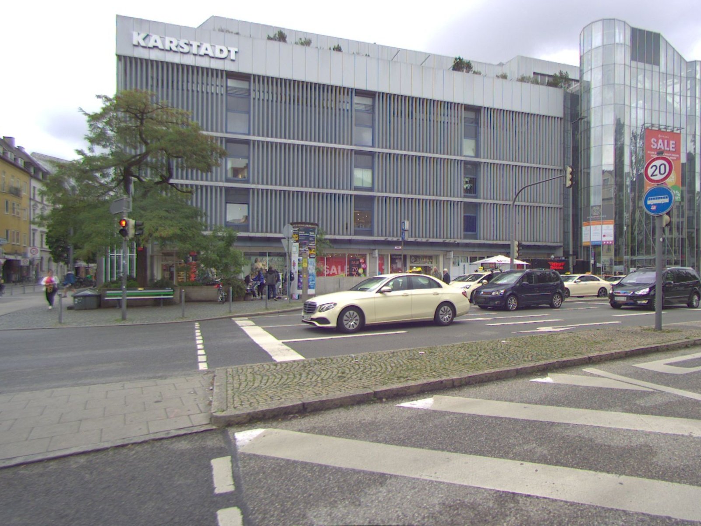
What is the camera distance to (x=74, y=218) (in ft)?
64.3

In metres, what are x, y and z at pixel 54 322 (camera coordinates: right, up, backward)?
(-8.79, -1.70, -13.36)

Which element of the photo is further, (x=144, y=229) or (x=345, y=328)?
(x=144, y=229)

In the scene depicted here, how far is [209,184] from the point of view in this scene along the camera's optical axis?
122 ft

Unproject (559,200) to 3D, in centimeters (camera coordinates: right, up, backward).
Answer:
(2269, 651, -4571)

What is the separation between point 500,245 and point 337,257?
679 inches

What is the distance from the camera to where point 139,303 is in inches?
755

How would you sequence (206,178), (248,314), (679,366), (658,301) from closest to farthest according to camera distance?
1. (679,366)
2. (248,314)
3. (658,301)
4. (206,178)

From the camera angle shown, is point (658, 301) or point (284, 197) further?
point (284, 197)

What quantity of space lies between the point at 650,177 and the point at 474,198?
1345 inches

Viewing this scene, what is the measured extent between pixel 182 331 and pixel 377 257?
33.0 metres

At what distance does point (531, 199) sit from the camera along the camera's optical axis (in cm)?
4479

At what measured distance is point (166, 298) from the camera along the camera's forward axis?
19560mm

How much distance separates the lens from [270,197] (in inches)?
1513

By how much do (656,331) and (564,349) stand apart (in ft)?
12.2

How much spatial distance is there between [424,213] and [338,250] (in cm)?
924

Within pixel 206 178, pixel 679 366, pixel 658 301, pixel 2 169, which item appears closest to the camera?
pixel 679 366

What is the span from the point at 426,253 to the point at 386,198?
878cm

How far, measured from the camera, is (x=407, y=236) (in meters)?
40.8

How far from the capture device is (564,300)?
18.3 m

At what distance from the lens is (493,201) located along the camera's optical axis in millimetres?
43936

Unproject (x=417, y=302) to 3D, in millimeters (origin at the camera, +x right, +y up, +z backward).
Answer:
(1816, -1021, -11517)
